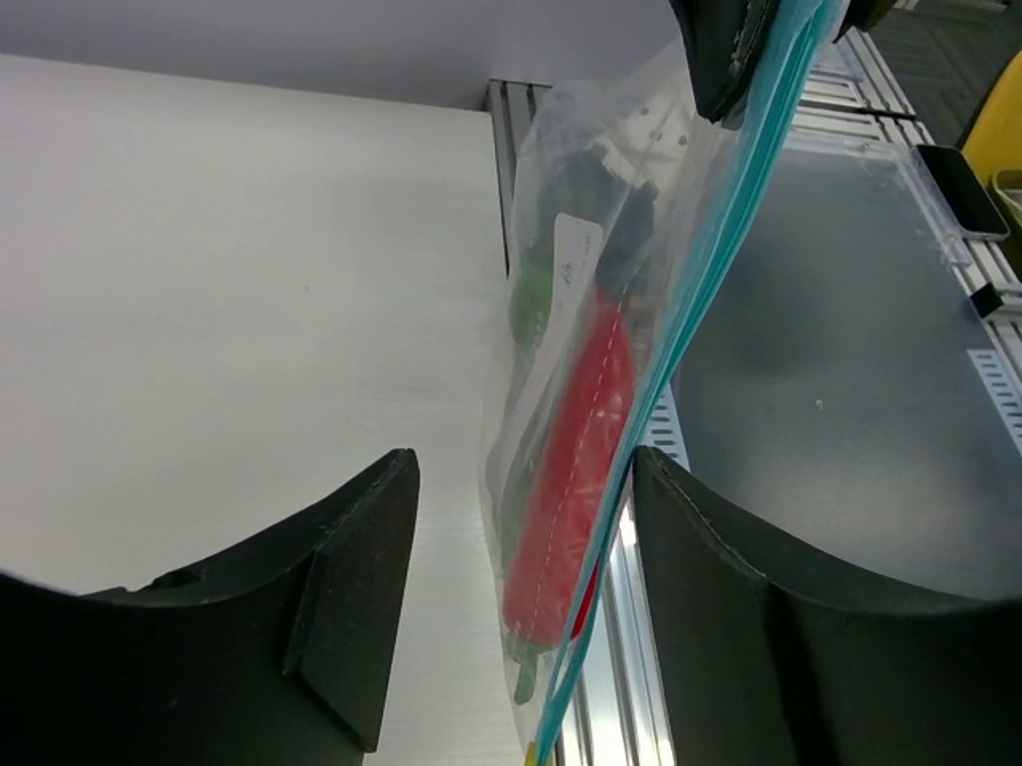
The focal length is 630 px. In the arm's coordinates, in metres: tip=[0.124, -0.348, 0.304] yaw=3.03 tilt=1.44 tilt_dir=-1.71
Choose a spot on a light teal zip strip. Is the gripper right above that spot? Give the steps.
Light teal zip strip: at (804, 23)
Going straight down, the gripper lands at: (445, 655)
Error right in the image: about 0.042 m
Error up in the image: about 0.060 m
Image right, in the arm's axes = (cos(yaw), sin(yaw)) = (cos(3.03), sin(3.03)) = (-0.994, 0.111)
Image up, in the arm's axes = (-sin(yaw), cos(yaw)) = (-0.111, -0.994)
Move = error right * image right + error up * image up = 0.042 * (-0.994, 0.111) + 0.060 * (-0.111, -0.994) = (-0.048, -0.055) m
New position = tip + move = (0.124, -0.348) + (-0.048, -0.055) = (0.076, -0.403) m
Distance to move = sqrt((-0.048)^2 + (-0.055)^2) = 0.073 m
Lined up (within 0.02 m)? 0.073 >= 0.02, so no
